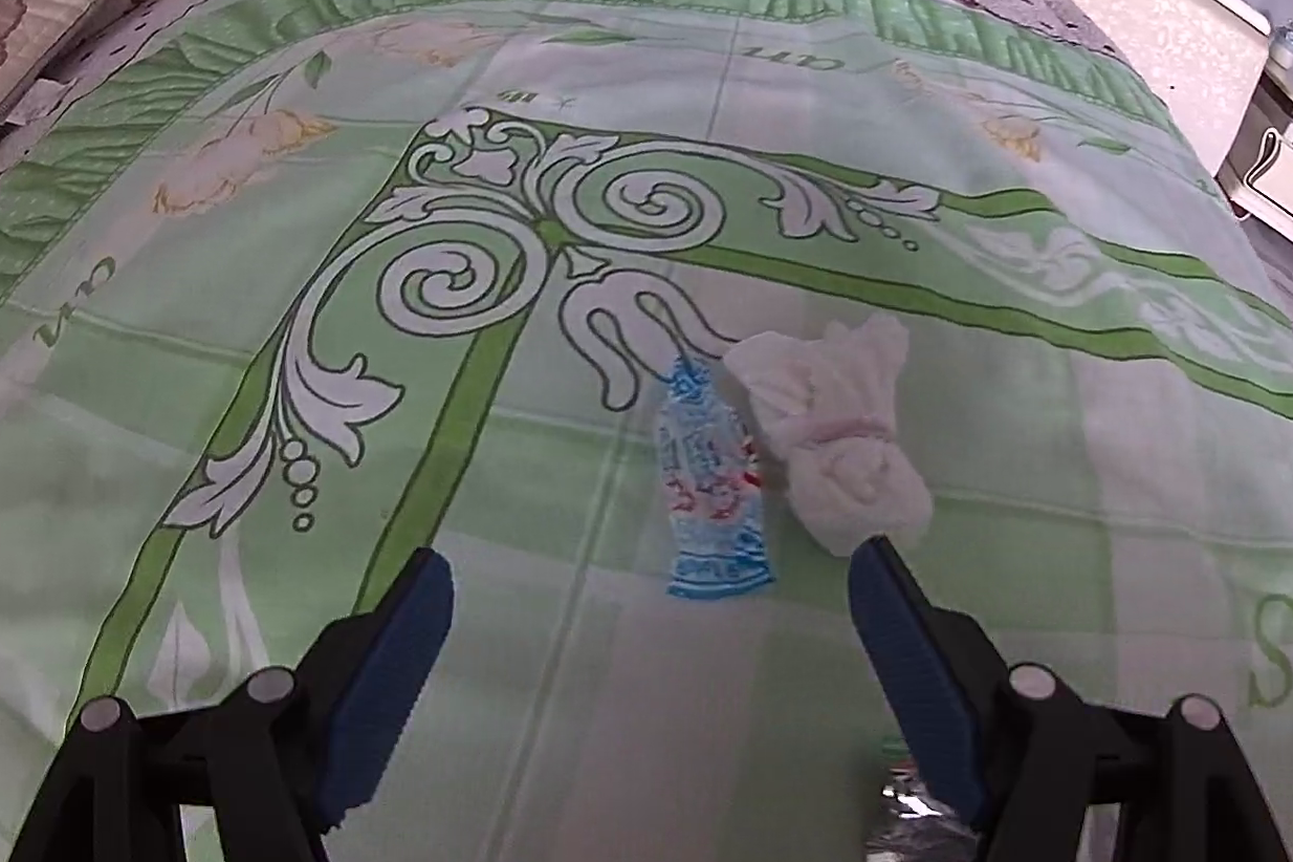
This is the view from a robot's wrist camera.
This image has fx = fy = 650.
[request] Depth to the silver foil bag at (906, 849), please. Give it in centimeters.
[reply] 12.9 cm
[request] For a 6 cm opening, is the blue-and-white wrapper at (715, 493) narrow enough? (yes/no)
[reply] Yes
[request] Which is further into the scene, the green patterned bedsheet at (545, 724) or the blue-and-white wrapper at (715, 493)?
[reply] The blue-and-white wrapper
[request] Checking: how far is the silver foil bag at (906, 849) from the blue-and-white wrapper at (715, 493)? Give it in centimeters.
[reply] 11.8 cm
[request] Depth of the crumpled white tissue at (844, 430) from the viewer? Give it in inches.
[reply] 6.9 in
